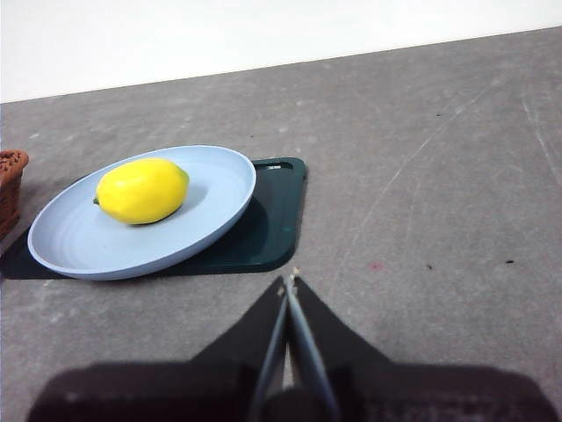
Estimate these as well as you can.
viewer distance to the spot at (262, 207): 36.1 centimeters.
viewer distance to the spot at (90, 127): 61.0 centimeters.
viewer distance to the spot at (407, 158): 39.5 centimeters.
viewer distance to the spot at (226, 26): 68.7 centimeters.
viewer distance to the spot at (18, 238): 38.1 centimeters.
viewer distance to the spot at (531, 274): 25.9 centimeters.
